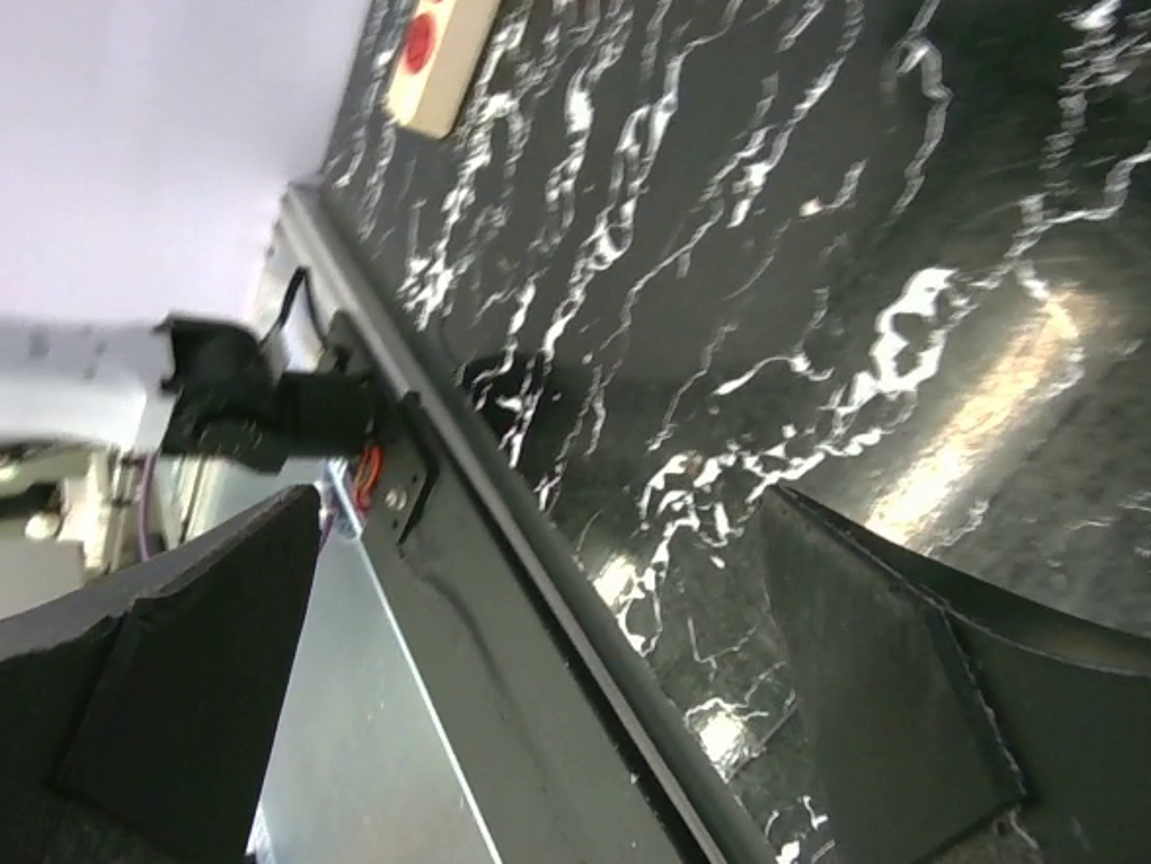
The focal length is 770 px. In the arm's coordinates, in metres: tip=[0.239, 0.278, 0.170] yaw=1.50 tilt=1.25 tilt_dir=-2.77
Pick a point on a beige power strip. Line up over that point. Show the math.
Beige power strip: pixel (440, 28)
Going straight down, the gripper lands at: (923, 508)
Error right in the image ≈ -0.243 m
Error up in the image ≈ 0.289 m
Image right, in the arm's axes = (cos(yaw), sin(yaw)) = (cos(1.50), sin(1.50)) = (0.071, 0.997)
Image up, in the arm's axes = (-sin(yaw), cos(yaw)) = (-0.997, 0.071)
Move = error right * image right + error up * image up = -0.243 * (0.071, 0.997) + 0.289 * (-0.997, 0.071) = (-0.305, -0.222) m
New position = tip + move = (0.239, 0.278) + (-0.305, -0.222) = (-0.066, 0.056) m
Distance to move = sqrt((-0.305)^2 + (-0.222)^2) = 0.377 m
Lined up before the move (within 0.02 m)? 0.377 >= 0.02, so no
